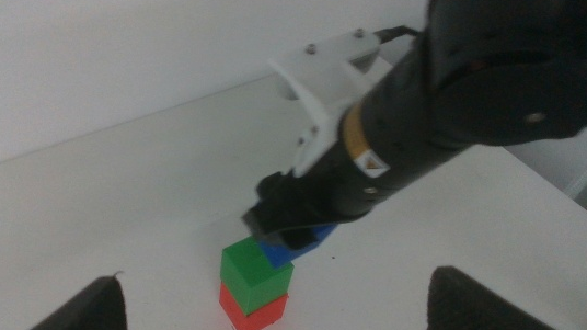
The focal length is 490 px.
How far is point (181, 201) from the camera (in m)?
0.62
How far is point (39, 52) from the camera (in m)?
0.58
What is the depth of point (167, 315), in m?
0.52
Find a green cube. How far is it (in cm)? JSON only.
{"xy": [256, 283], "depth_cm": 44.4}
